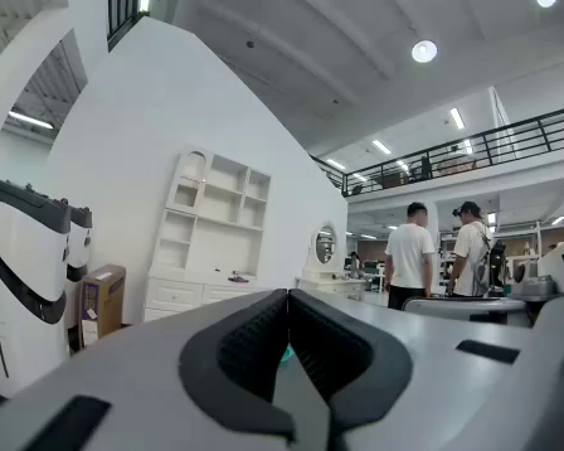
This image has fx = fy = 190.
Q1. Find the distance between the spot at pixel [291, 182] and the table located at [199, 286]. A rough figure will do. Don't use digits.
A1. six feet

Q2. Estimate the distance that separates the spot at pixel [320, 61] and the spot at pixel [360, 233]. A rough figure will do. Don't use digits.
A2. nineteen feet

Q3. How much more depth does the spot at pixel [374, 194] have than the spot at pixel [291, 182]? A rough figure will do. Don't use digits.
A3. seven feet

